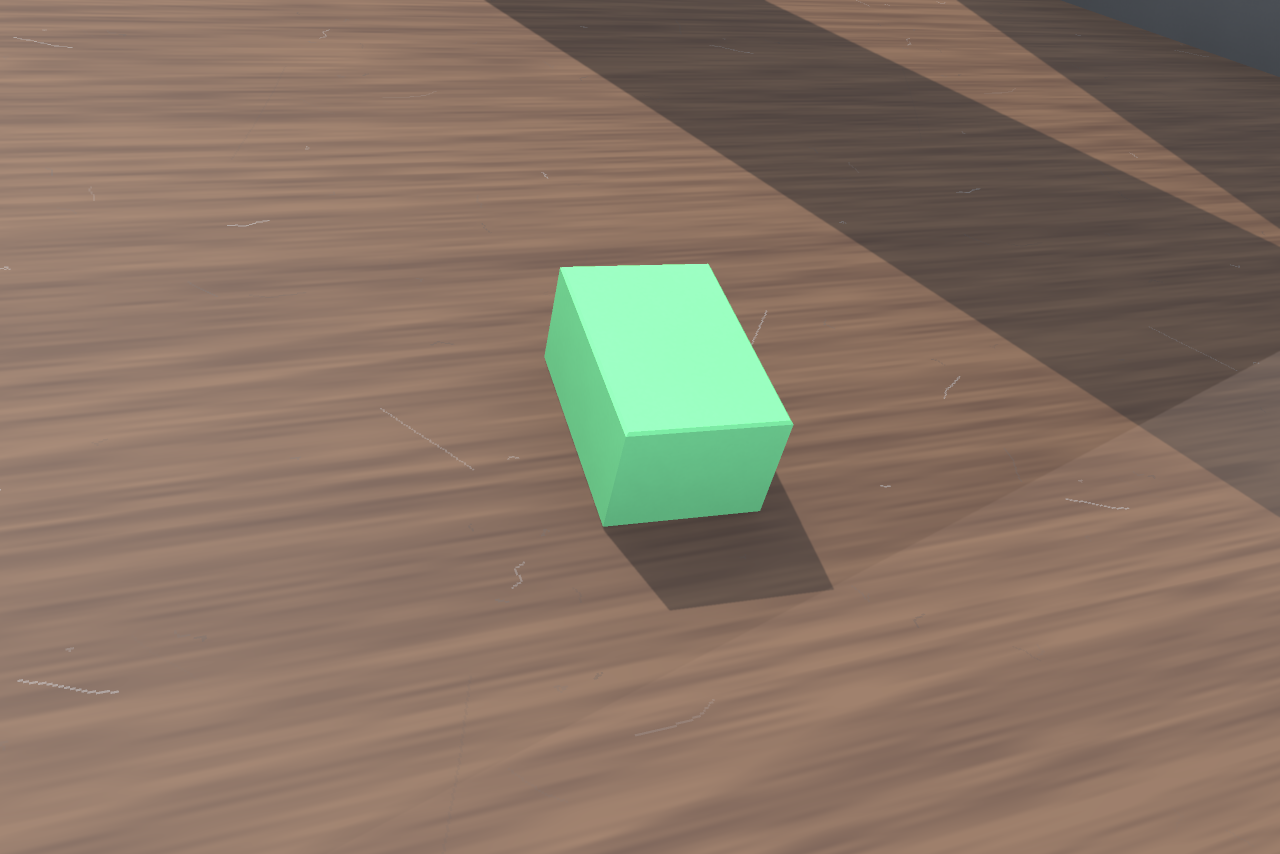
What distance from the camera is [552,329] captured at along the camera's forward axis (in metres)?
0.23

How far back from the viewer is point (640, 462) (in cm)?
19.5

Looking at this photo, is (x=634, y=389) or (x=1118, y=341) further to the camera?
(x=1118, y=341)

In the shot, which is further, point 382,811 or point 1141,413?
point 1141,413

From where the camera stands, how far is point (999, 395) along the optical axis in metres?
0.25

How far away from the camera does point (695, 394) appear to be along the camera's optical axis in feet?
0.65

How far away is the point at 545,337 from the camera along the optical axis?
0.785ft

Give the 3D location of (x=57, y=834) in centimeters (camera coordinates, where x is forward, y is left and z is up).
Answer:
(15.0, 7.5, -5.2)

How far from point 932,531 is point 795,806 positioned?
68mm

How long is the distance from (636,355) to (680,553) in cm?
3.5

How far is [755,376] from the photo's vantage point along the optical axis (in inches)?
8.10

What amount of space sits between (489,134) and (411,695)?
0.16 m

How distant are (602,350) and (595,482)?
0.02m

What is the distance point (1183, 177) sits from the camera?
0.35 meters

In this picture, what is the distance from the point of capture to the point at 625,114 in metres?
0.31

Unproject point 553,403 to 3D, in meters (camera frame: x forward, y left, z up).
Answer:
(0.225, 0.017, 0.005)
